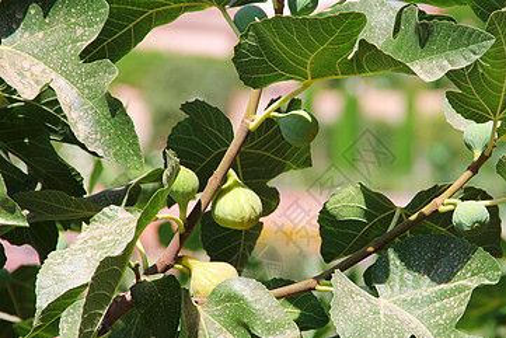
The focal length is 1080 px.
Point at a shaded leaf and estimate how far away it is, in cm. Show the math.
Pixel: (380, 215)
Opposite edges: (318, 220), (498, 219)
Size in the image = √((498 - 318)² + (220 - 219)²) = 180 px
Real size ≈ 14.9 cm
Depth = focal length × real size / size in the image = 1080 × 14.9 / 180 = 89.4 cm
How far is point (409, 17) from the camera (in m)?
0.722
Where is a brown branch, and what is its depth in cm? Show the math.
Pixel: (387, 236)
Opposite edges: (278, 298), (488, 157)
Size in the image = √((488 - 278)² + (298 - 157)²) = 253 px
Real size ≈ 19.7 cm
Depth = focal length × real size / size in the image = 1080 × 19.7 / 253 = 84.1 cm
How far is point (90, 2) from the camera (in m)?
0.770
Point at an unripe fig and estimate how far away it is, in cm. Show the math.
Pixel: (236, 205)
Opposite edges: (227, 173), (244, 229)
Size in the image = √((244 - 227)² + (229 - 173)²) = 59 px
Real size ≈ 4.4 cm
Depth = focal length × real size / size in the image = 1080 × 4.4 / 59 = 80.5 cm
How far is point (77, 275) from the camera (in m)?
0.706
